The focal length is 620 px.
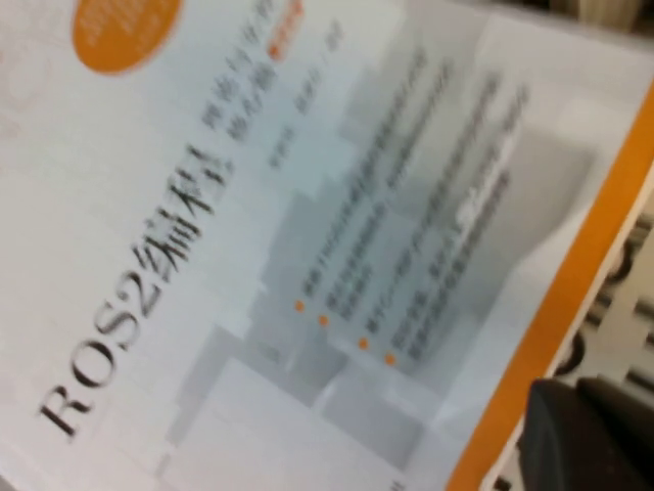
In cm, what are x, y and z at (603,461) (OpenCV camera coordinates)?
(3.8, 2.7, 8.5)

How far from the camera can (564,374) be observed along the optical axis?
0.162 meters

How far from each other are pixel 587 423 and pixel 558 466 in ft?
0.034

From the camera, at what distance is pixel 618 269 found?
162mm

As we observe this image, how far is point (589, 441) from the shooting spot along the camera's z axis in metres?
0.090

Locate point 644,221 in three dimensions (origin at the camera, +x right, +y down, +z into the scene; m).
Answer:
(0.083, -0.010, 0.162)

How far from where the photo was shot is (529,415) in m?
0.116

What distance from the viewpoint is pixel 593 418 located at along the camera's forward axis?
3.83 inches

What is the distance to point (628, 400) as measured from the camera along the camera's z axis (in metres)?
0.105

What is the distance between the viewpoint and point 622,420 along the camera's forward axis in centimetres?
9.6

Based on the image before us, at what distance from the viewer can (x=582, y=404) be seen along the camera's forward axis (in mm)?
102

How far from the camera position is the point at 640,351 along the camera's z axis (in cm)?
15.6

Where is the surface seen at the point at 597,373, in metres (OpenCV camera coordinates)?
(0.069, 0.029, 0.159)
